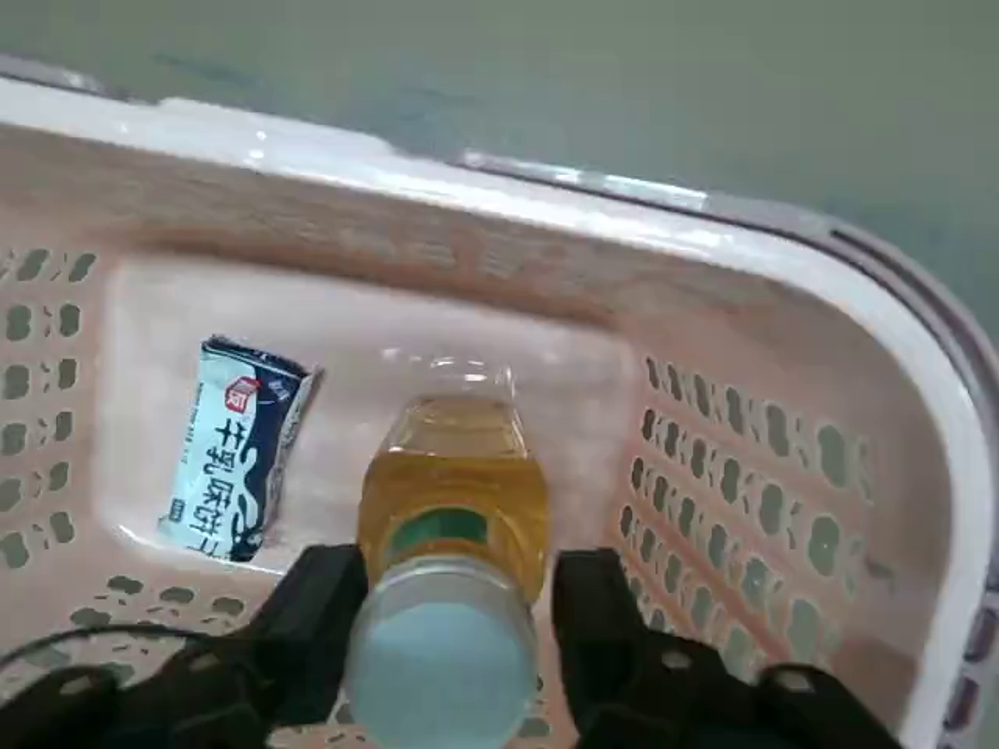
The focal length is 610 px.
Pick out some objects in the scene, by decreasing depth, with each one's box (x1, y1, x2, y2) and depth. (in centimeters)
blue white snack packet: [159, 335, 317, 562], 24.9 cm
pink plastic basket: [0, 81, 999, 747], 16.1 cm

